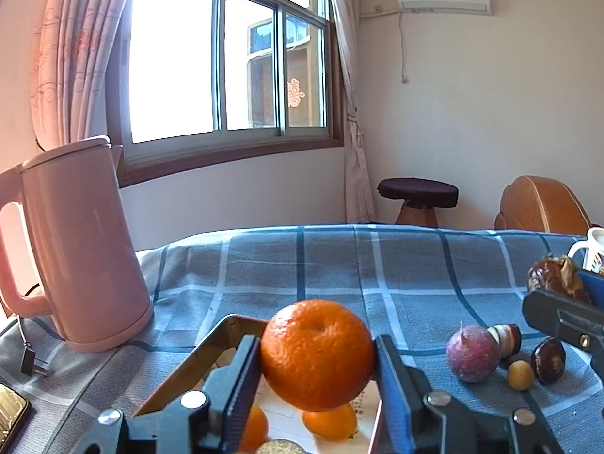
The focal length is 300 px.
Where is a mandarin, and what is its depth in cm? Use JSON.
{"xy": [315, 345], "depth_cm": 10.3}
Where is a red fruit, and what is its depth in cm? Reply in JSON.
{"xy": [471, 350], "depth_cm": 21.4}
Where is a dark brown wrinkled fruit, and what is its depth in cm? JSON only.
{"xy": [547, 361], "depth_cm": 20.6}
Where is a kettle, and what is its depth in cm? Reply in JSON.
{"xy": [97, 288], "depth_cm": 26.0}
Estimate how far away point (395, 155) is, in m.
2.375
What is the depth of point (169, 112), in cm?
105.9
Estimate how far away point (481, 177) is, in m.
2.100
